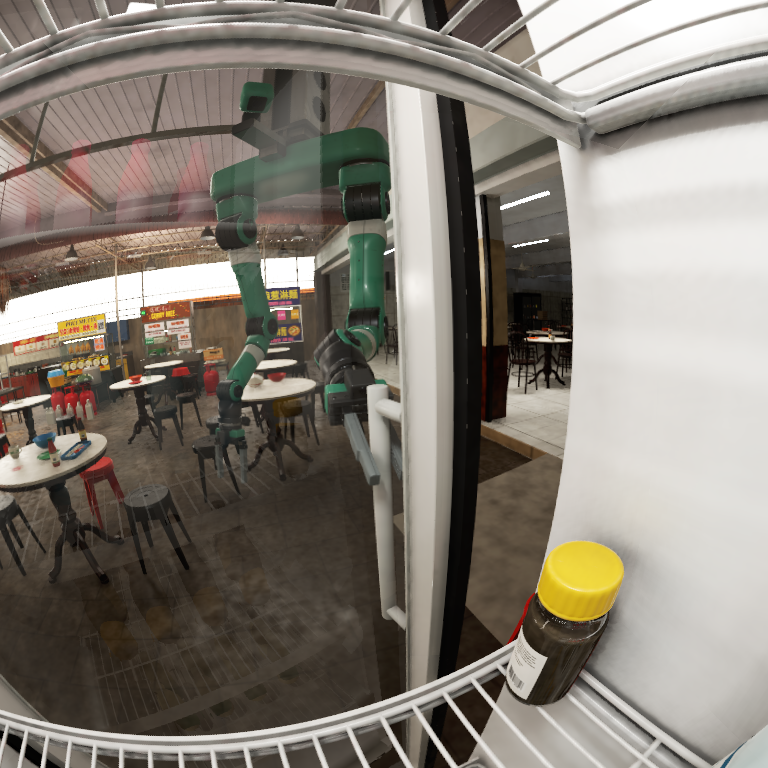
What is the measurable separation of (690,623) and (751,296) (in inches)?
5.65

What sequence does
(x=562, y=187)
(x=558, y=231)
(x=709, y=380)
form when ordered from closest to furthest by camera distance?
(x=709, y=380) < (x=562, y=187) < (x=558, y=231)

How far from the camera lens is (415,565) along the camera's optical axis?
339 mm

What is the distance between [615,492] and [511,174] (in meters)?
3.382

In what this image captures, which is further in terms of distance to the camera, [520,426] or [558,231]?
[558,231]

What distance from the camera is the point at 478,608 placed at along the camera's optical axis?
4.433 feet

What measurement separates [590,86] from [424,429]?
274mm

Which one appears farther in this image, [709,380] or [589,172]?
[589,172]

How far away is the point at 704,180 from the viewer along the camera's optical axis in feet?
0.247

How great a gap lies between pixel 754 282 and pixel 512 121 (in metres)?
3.215

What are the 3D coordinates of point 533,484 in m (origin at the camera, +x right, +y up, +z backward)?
(1.100, -0.739, -2.323)

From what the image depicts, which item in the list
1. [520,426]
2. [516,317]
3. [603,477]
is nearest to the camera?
[603,477]

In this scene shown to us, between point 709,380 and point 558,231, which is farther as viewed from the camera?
point 558,231

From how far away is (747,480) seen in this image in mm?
75

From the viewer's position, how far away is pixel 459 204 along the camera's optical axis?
0.799ft

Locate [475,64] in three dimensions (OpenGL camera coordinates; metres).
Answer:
(0.037, 0.129, -0.095)

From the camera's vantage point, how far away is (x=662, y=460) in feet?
0.376

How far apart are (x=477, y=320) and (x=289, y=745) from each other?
32.4 centimetres

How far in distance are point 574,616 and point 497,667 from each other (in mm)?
97

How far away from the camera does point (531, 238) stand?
18.263 feet

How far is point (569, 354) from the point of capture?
216.58 inches

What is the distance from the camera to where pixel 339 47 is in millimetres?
76

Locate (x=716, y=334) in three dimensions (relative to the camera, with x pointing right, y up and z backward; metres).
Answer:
(0.125, 0.019, -0.087)
